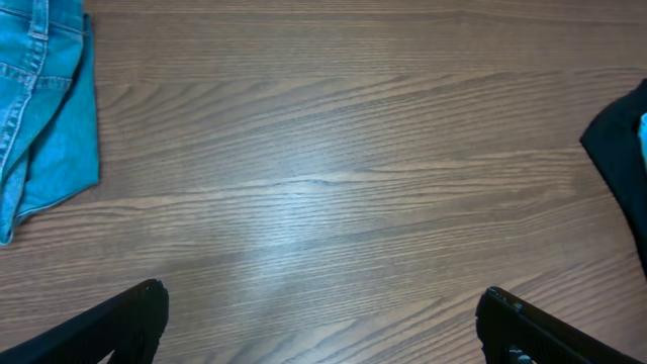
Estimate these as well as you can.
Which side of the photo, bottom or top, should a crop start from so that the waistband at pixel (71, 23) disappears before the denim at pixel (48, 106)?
top

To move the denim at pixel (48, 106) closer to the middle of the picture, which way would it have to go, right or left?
right

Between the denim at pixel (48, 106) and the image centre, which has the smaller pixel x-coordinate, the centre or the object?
the object

